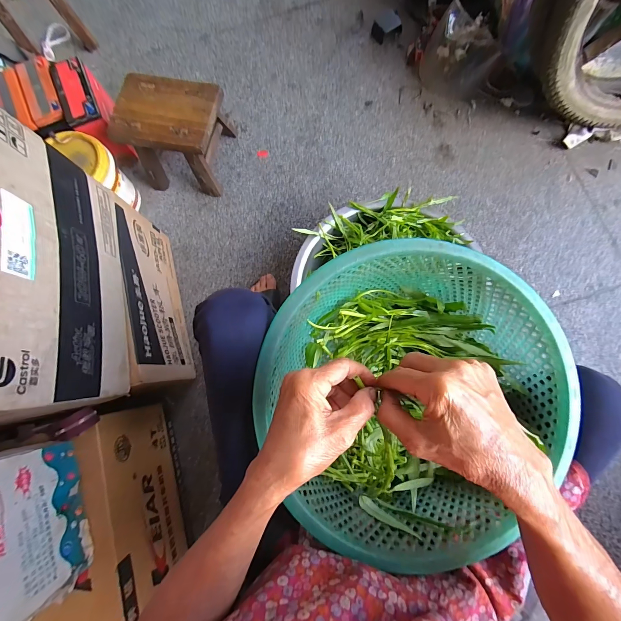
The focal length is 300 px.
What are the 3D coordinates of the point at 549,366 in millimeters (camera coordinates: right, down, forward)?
(273, 63, 347)

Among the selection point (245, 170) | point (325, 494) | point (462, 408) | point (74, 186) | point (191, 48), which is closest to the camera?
point (462, 408)

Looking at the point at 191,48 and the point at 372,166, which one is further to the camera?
the point at 191,48

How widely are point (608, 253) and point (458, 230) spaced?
466mm

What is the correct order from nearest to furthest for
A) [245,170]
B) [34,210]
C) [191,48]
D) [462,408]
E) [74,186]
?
[462,408] < [34,210] < [74,186] < [245,170] < [191,48]

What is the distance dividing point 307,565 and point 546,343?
0.345 metres

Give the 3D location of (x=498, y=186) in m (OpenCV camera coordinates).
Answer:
(0.521, -0.346, 0.844)

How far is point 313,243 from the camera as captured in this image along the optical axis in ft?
2.282

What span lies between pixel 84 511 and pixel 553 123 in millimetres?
1410

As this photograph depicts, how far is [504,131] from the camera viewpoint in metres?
0.872

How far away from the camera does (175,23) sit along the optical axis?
102.9cm

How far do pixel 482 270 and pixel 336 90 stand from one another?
34.29 inches

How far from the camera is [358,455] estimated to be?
0.401 metres

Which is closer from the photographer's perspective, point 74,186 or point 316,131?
point 74,186

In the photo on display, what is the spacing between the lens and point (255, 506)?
0.229m

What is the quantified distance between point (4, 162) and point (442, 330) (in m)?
0.603

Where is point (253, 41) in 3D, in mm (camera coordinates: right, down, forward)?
(-188, -879, 990)

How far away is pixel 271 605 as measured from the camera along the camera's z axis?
0.818 ft

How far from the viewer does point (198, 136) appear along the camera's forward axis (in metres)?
0.702

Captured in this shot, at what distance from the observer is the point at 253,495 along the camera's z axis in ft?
0.767

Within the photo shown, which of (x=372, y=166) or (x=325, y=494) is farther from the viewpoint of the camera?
(x=372, y=166)

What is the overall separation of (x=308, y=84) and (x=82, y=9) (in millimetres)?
942

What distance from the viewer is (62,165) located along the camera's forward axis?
489 millimetres
